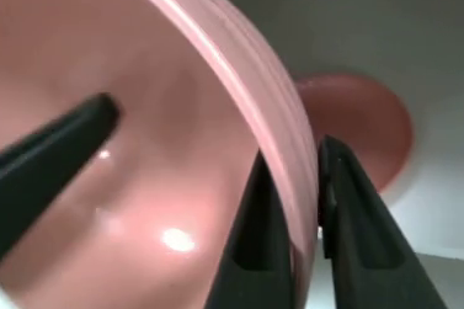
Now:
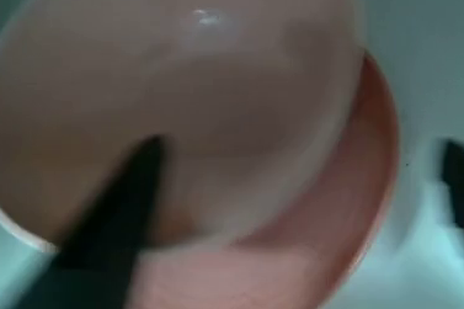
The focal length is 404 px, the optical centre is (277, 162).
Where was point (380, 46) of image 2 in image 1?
[418, 107]
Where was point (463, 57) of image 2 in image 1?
[453, 119]
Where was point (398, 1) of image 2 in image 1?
[429, 90]
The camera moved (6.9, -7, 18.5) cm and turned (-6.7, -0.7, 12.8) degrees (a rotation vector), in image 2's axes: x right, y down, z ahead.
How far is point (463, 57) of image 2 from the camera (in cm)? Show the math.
In image 1: (453, 119)
Lens distortion: small
Corrected for the turn = (453, 119) rotated by (6.7, 0.7, -12.8) degrees = (444, 30)
Disparity in y = 30 - 57 = -27 px
Pixels from centre = 30 - 162 = -132 px
Depth = (focal length × move down - pixels from centre × move ahead) / disparity = (404 × (-7) - (-132) × 18.5) / (-27) = (-2828 - (-2442)) / (-27) = -386 / (-27) = 14.3 cm
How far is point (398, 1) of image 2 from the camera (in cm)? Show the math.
In image 1: (429, 90)
Lens distortion: small
Corrected for the turn = (429, 90) rotated by (6.7, 0.7, -12.8) degrees = (414, 6)
Disparity in x = 414 - 398 = 16 px
Pixels from centre = 414 - 277 = 137 px
Depth = (focal length × move right - pixels from centre × move ahead) / disparity = (404 × 6.9 - 137 × 18.5) / 16 = (2787.6 - 2534.5) / 16 = 253.1 / 16 = 15.8 cm
